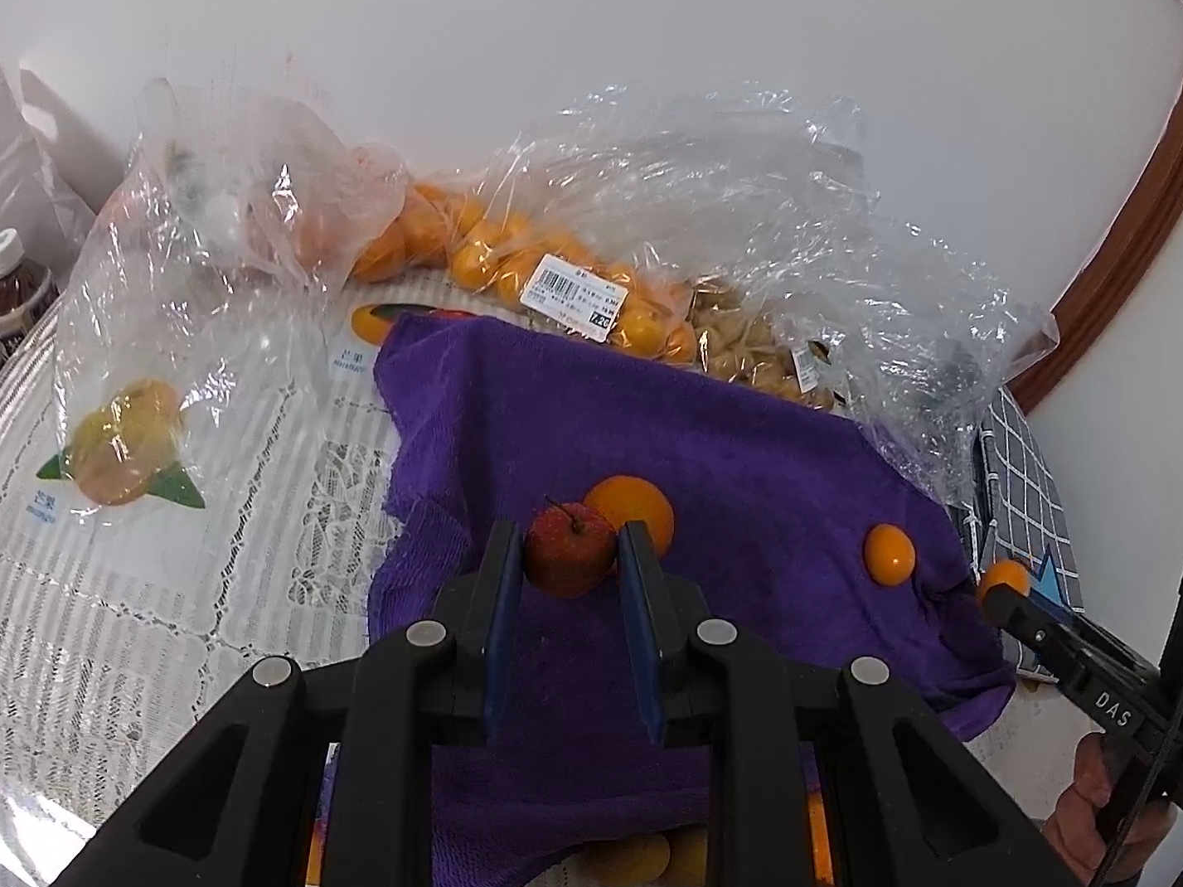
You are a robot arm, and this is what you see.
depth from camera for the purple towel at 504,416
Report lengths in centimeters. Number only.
23.3
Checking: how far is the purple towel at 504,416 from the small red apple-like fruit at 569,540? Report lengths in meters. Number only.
0.127
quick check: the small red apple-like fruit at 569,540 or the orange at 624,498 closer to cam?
small red apple-like fruit
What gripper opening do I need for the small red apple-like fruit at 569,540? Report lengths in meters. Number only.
0.021
